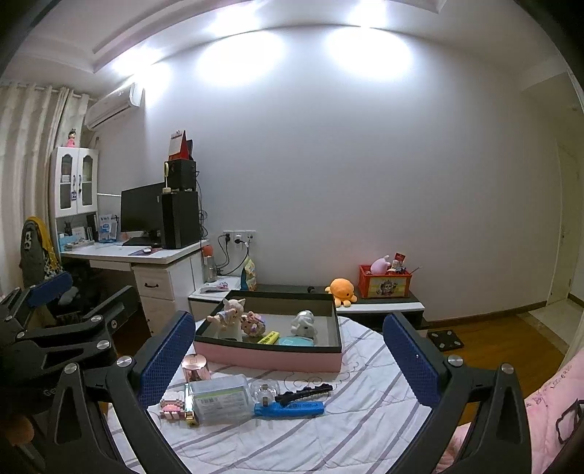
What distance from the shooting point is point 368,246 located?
146.7 centimetres

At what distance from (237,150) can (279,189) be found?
1.363 ft

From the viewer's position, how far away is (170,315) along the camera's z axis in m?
1.18

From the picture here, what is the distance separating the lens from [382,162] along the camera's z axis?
4.385 feet

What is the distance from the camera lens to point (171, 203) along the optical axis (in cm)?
123.3

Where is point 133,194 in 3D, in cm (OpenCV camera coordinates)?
(-123.4, -44.4, 145.4)

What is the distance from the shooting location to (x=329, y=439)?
0.702 feet

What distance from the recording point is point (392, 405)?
254 mm

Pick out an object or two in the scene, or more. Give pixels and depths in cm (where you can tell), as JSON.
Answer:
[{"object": "rose-gold jar", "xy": [195, 366], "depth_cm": 30.5}, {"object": "black clip", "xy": [303, 393], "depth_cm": 29.4}, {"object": "round table", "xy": [365, 419], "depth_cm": 24.0}, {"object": "clear plastic case", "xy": [219, 399]}, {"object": "orange plush", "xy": [341, 290], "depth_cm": 124.9}]

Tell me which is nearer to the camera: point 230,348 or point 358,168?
point 230,348

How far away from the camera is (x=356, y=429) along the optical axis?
0.733 ft

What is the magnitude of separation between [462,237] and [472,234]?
0.388 feet

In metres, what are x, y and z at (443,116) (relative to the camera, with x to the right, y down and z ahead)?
(1.186, -1.023, 1.176)

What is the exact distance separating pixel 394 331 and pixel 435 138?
1.76 meters

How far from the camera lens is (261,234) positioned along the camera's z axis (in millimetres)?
1544

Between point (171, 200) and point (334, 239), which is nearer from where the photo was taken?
point (171, 200)

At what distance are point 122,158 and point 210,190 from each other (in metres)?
1.10
